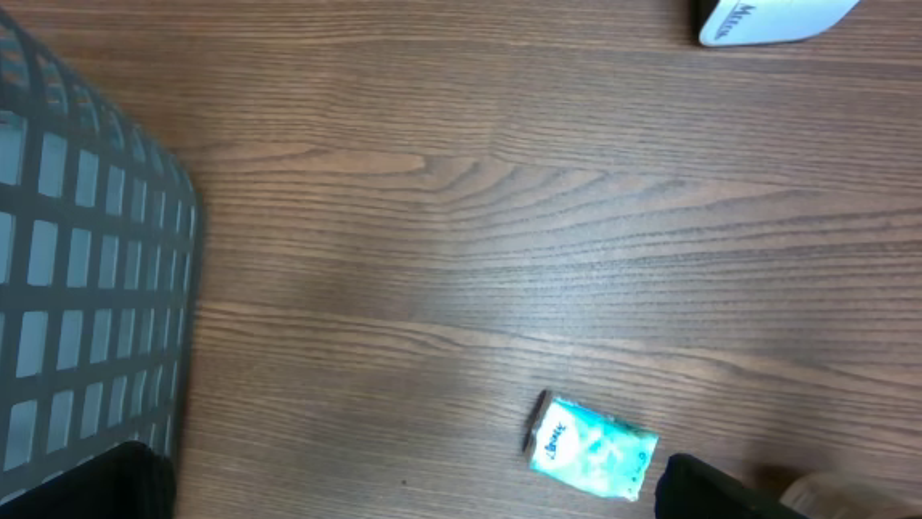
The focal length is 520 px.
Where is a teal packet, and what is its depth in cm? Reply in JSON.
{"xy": [591, 447], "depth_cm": 34.2}
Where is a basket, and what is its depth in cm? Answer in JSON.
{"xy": [39, 241], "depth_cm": 20.7}
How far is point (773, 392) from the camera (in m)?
0.361
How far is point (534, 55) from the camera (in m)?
0.383
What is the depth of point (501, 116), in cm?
38.3
